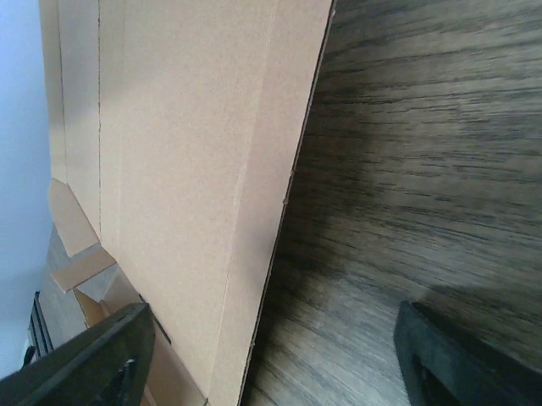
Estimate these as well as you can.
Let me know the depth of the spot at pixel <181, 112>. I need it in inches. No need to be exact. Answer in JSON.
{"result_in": 6}
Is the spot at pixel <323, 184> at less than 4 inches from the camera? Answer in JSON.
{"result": false}
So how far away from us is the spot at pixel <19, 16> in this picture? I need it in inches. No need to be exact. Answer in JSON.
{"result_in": 21}
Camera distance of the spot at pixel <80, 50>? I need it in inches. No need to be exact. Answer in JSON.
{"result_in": 10}
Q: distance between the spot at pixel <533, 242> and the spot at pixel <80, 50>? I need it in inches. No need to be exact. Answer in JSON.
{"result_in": 12}
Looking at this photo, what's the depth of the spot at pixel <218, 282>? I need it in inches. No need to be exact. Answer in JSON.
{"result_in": 6}
